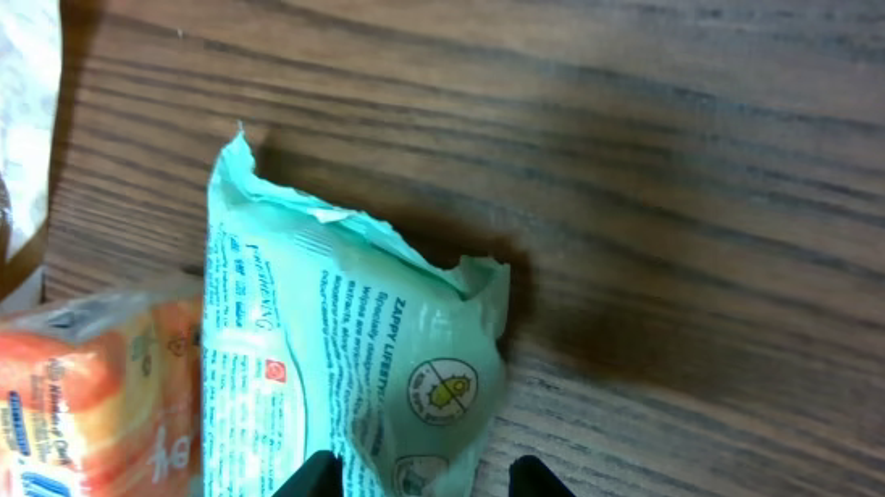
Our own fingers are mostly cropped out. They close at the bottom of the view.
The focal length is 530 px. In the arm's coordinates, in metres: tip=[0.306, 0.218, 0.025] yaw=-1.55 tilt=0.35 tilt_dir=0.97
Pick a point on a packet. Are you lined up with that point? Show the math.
Packet: at (356, 365)
Going straight down, the gripper lands at: (436, 468)
Error right in the picture ≈ -0.015 m
Error up in the picture ≈ 0.020 m
Picture right, in the arm's axes = (cos(yaw), sin(yaw)) = (cos(-1.55), sin(-1.55)) = (0.021, -1.000)
Picture up, in the arm's axes = (-sin(yaw), cos(yaw)) = (1.000, 0.021)
Move = error right * picture right + error up * picture up = -0.015 * (0.021, -1.000) + 0.020 * (1.000, 0.021) = (0.020, 0.015) m
Goal = tip + move = (0.306, 0.218) + (0.020, 0.015) = (0.326, 0.233) m
Distance to move = sqrt(0.020^2 + 0.015^2) = 0.025 m
Lined up (within 0.02 m)? 0.025 >= 0.02, so no
